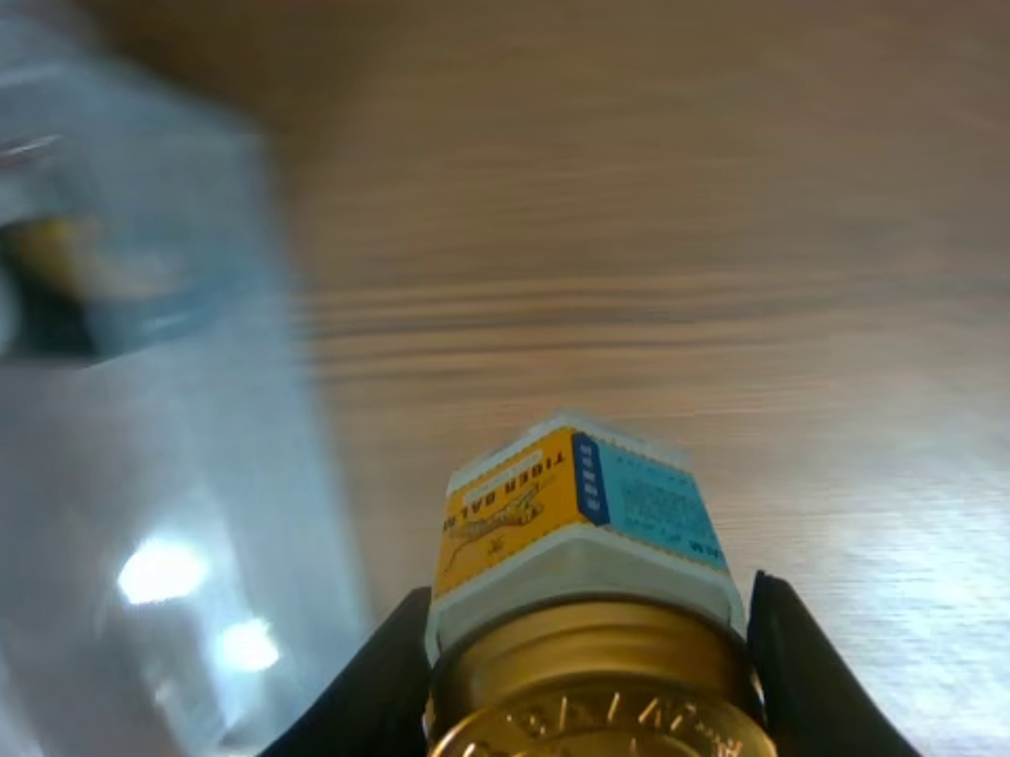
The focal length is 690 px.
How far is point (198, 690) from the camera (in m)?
0.33
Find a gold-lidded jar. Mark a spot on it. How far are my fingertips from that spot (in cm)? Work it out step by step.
Where the fingertips would meet: pixel (552, 627), depth ≈ 9.5 cm
Gold-lidded jar: pixel (598, 676), depth ≈ 6.7 cm
Ahead = object depth - fingertip depth = 6.7 - 9.5 = -2.8 cm
Right of the fingertips ≈ 0.5 cm
Down from the fingertips ≈ -0.6 cm
Distance = sqrt(ahead^2 + right^2 + down^2) = sqrt((-2.8)^2 + 0.5^2 + (-0.6)^2) = 2.9 cm
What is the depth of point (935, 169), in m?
0.24
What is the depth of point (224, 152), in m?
0.27
